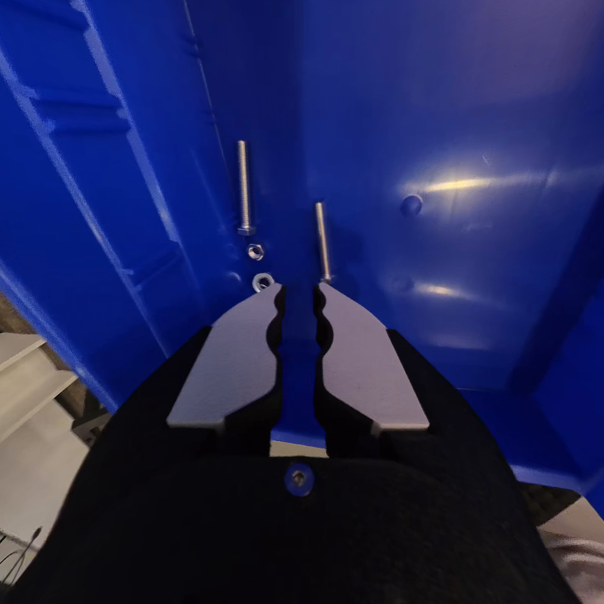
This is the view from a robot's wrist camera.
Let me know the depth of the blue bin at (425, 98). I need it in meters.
0.101

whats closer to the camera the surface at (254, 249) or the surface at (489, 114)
surface at (489, 114)

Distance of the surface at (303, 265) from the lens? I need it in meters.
0.152

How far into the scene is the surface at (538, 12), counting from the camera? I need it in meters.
0.084

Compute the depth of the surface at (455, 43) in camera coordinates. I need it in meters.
0.091

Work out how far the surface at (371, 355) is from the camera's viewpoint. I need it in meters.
0.084

